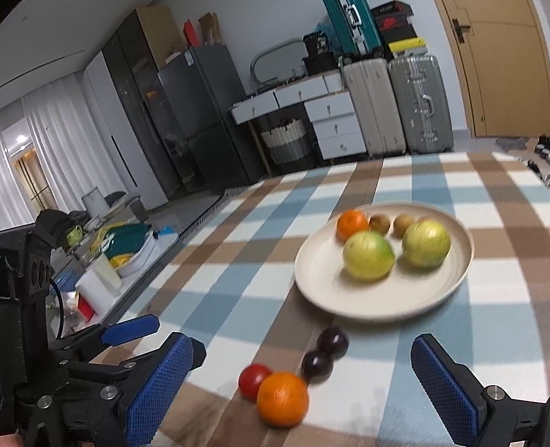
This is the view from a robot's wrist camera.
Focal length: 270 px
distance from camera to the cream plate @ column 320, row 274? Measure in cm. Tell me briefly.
Close to 28.8 centimeters.
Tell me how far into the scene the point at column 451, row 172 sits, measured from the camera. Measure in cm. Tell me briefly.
Estimated at 40.6 centimeters.
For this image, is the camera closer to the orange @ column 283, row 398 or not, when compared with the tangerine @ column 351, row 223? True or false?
True
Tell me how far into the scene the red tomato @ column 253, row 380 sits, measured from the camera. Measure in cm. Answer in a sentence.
It's roughly 17.9 centimeters from the lens.
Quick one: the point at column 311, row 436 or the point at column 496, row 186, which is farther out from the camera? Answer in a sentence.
The point at column 496, row 186, it's more distant.
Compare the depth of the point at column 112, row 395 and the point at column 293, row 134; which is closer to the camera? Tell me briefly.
Closer: the point at column 112, row 395
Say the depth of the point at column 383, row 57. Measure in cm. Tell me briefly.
Somewhere near 157.1 centimeters.
